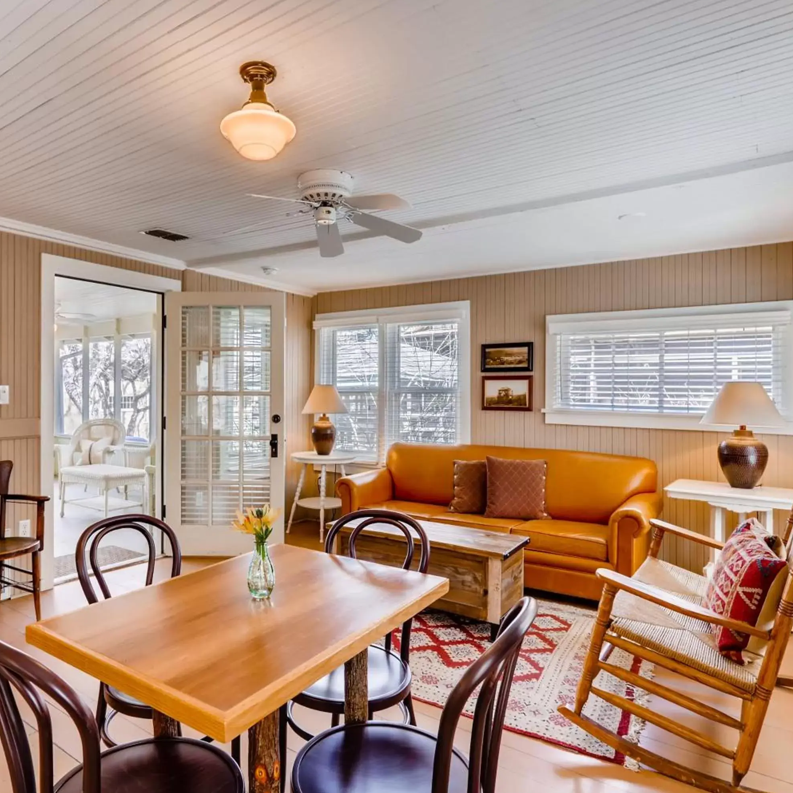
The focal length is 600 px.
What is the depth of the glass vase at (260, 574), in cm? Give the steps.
Edges: (257, 542), (262, 599)
True size ≈ 17.0 cm
Size in the image = √((262 − 257)² + (599 − 542)²) = 57 px
Distance from the camera = focal length × true size ÷ size in the image = 600 × 17.0 ÷ 57 = 178.9 cm
